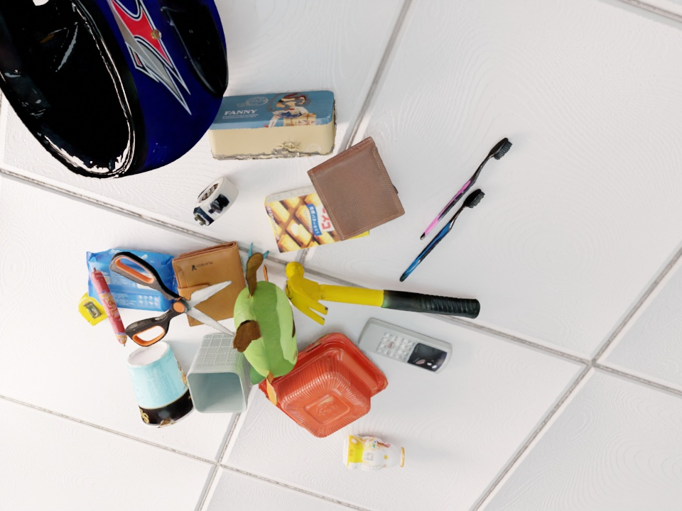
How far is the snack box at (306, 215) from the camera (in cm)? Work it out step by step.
Edge pixels: (291, 189), (310, 247)
True span ≈ 9.0 cm
Span in the image = √((310 - 291)² + (247 - 189)²) = 61 px
Focal length ≈ 650 px
Distance = focal length × true span / span in the image = 650 × 9.0 / 61 = 95.9 cm
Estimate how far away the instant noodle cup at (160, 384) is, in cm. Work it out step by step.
Edge pixels: (148, 346), (171, 424)
True span ≈ 14.2 cm
Span in the image = √((171 - 148)² + (424 - 346)²) = 81 px
Distance = focal length × true span / span in the image = 650 × 14.2 / 81 = 114.0 cm
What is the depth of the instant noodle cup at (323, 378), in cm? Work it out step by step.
Edge pixels: (289, 417), (367, 357)
True span ≈ 16.7 cm
Span in the image = √((367 - 289)² + (417 - 357)²) = 98 px
Distance = focal length × true span / span in the image = 650 × 16.7 / 98 = 110.8 cm
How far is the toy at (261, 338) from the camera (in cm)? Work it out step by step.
Edge pixels: (259, 252), (273, 404)
True span ≈ 22.8 cm
Span in the image = √((273 - 259)² + (404 - 252)²) = 153 px
Distance = focal length × true span / span in the image = 650 × 22.8 / 153 = 96.9 cm
